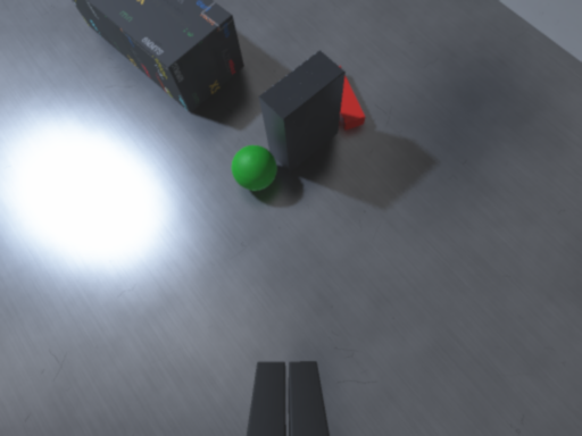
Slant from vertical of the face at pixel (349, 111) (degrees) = 89
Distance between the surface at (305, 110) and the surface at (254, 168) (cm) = 7.1
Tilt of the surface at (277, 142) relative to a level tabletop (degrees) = 90
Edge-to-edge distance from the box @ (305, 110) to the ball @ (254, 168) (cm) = 0.6
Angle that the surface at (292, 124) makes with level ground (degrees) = 90
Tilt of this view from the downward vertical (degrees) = 19
